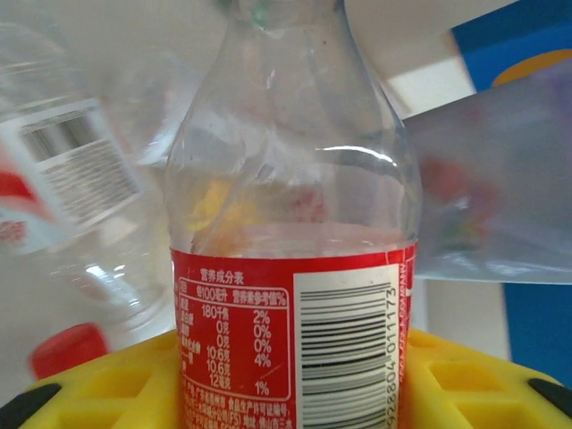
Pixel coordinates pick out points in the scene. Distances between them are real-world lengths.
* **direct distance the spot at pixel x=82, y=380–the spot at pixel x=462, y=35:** 672 mm
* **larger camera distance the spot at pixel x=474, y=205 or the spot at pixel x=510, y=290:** The spot at pixel x=510, y=290
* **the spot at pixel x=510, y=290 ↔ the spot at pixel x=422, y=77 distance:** 440 mm
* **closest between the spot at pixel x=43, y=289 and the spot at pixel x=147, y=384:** The spot at pixel x=147, y=384
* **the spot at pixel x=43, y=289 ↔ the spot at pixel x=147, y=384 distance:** 154 mm
